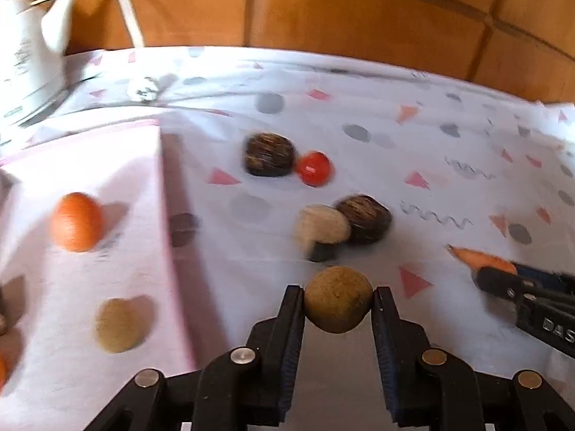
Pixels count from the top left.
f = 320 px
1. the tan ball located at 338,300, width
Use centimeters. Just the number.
2.6
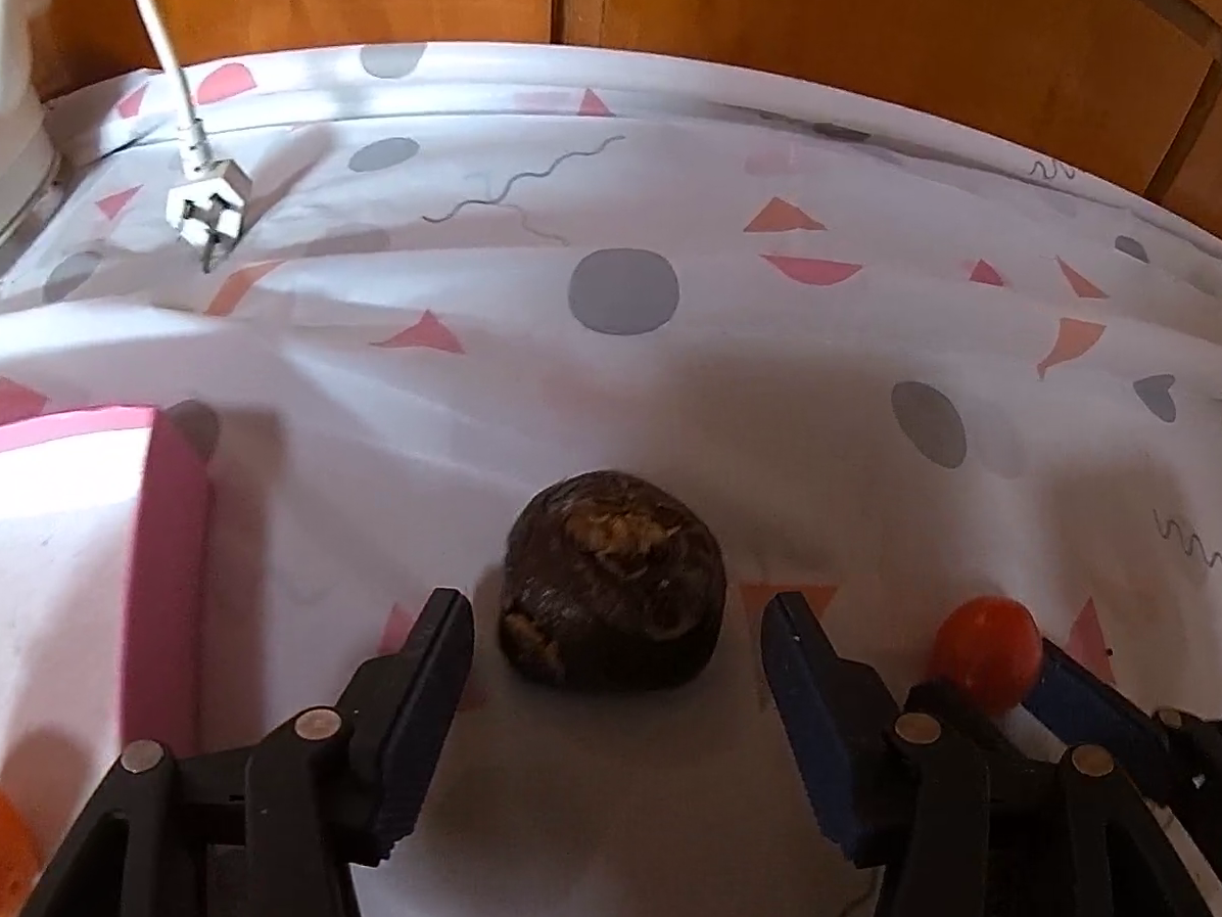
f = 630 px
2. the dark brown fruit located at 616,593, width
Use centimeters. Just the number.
4.4
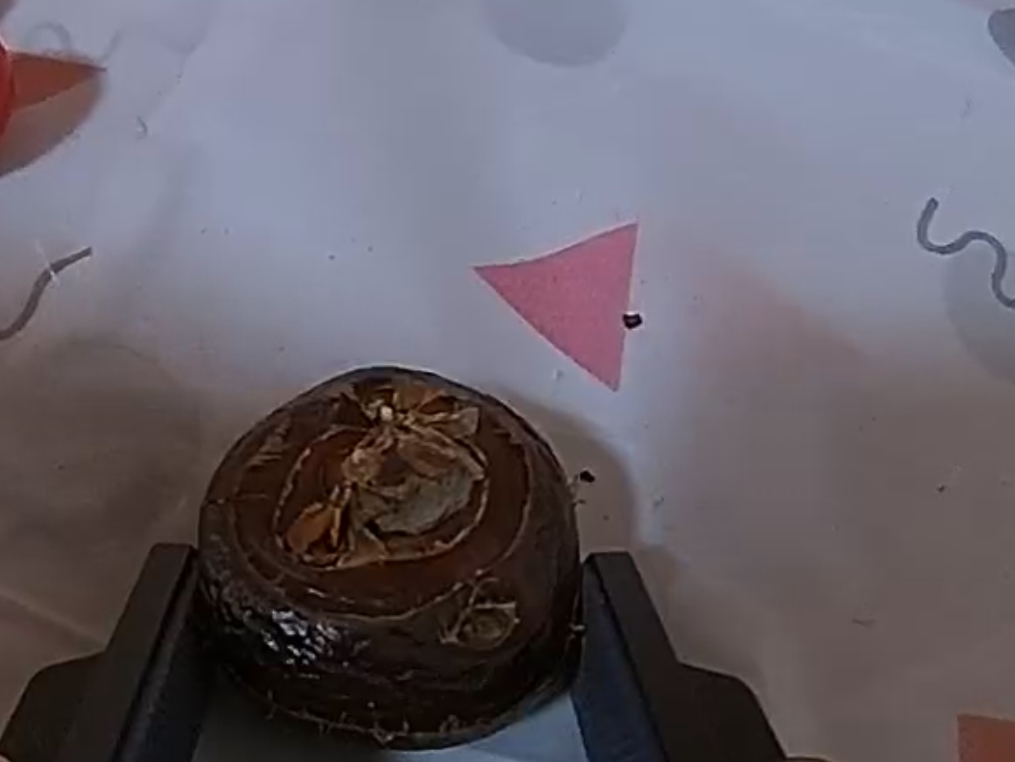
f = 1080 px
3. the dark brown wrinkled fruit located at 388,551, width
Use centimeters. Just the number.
4.0
